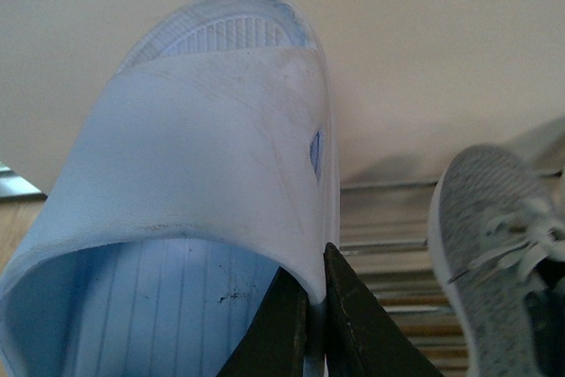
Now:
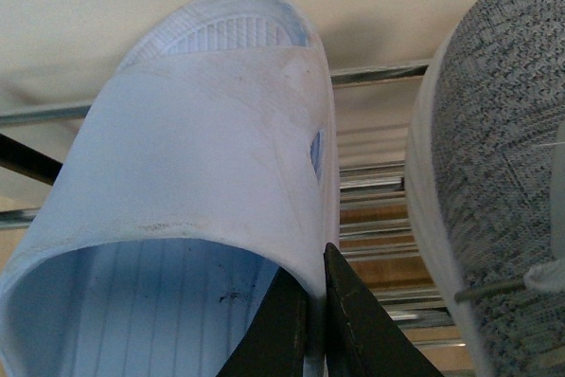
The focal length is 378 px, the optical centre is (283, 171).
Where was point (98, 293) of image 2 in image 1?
moved
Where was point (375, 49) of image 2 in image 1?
[410, 171]
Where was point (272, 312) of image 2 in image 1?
on the gripper
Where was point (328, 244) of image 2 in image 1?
on the gripper
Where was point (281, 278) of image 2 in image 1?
on the gripper
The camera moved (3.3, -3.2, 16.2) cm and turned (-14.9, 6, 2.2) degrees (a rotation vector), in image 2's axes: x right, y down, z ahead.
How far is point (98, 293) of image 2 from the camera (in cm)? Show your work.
In image 1: it moved, so can't triangulate
Depth by eye ≈ 11.8 cm
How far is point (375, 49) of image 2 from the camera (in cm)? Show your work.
In image 1: (410, 171)
Lens distortion: small
Without the rotation = (410, 171) rotated by (14.9, -6, -2.2) degrees = (369, 68)
Parallax in y = 68 - 49 = 19 px
Pixels from centre = 68 - 171 = -103 px
Depth = (focal length * move down - pixels from centre * move ahead) / parallax = (378 * (-3.2) - (-103) * 16.2) / 19 = (-1209.6 - (-1668.6)) / 19 = 459 / 19 = 24.2 cm
